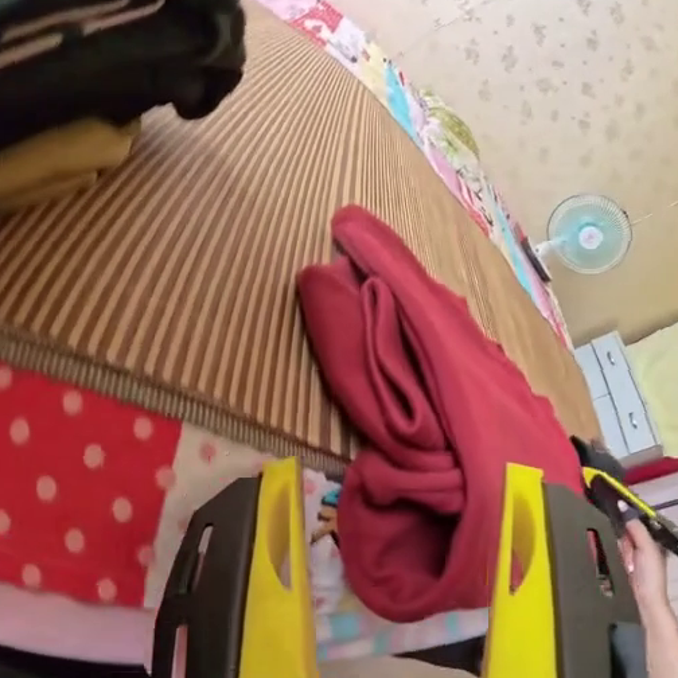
How far into the scene is point column 183, row 246, counting from the camera? Round it. Tell me briefly.
=> Roughly 10 inches from the viewpoint.
Who's farther from the camera here, point column 84, row 505 or point column 675, row 320? Answer in a sentence.
=> That's point column 675, row 320.
Which of point column 603, row 393 or point column 115, row 647 is the shorter distance from the camera? Tell me briefly.
=> point column 115, row 647
how far away is point column 323, row 386 from point column 115, row 647
Round it. Tell me briefly.
=> Estimated: 9 inches.
point column 541, row 253 vs point column 323, row 386, which is further away
Answer in a sentence.
=> That would be point column 541, row 253.
Determine the distance from point column 675, row 320 to point column 603, row 393. Round it. Tell me briefly.
=> Roughly 43 inches in a straight line.
